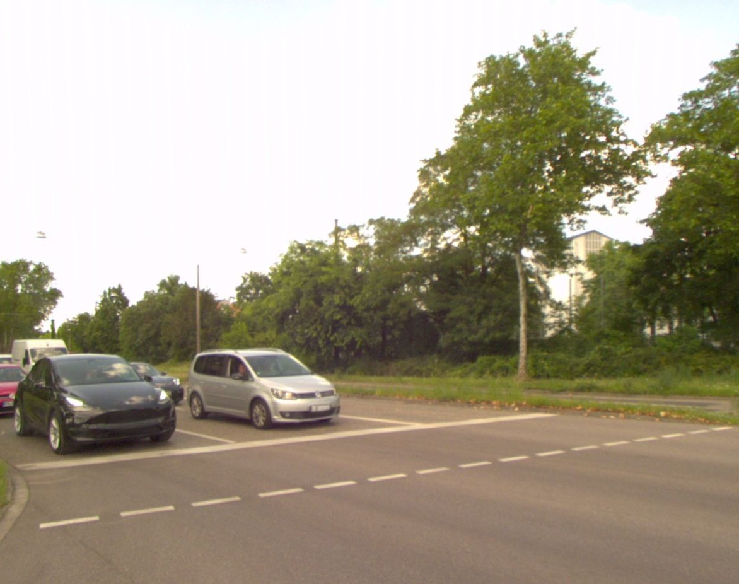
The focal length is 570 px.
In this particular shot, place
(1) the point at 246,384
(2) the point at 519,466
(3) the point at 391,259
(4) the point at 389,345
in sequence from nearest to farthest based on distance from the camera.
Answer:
(2) the point at 519,466 < (1) the point at 246,384 < (3) the point at 391,259 < (4) the point at 389,345

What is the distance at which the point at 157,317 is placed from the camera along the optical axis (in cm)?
7281

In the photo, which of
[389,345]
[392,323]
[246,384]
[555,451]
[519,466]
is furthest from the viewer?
[389,345]

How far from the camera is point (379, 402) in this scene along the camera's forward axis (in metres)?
17.1

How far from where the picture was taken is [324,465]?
8.04 metres

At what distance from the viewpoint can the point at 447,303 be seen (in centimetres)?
3067

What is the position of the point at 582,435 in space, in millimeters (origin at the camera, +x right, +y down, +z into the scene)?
(3846, 2622, 10505)

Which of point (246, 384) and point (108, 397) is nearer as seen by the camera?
point (108, 397)

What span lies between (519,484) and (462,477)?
2.32 ft

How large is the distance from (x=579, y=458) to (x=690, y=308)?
2459 cm

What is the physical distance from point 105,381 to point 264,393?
10.1 ft

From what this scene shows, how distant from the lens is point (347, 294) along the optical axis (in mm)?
34614

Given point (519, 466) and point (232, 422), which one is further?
point (232, 422)

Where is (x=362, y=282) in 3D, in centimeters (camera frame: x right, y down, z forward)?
(-49, -46, 3444)

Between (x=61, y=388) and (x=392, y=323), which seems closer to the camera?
(x=61, y=388)

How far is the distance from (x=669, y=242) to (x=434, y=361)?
42.1ft

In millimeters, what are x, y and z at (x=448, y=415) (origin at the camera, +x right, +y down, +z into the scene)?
(1854, 2964, 13569)

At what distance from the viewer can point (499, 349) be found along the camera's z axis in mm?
31165

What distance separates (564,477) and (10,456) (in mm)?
8908

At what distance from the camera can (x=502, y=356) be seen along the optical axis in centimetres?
3380

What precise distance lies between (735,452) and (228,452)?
25.9 ft

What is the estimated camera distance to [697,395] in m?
18.9

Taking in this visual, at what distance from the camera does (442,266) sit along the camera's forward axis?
1332 inches
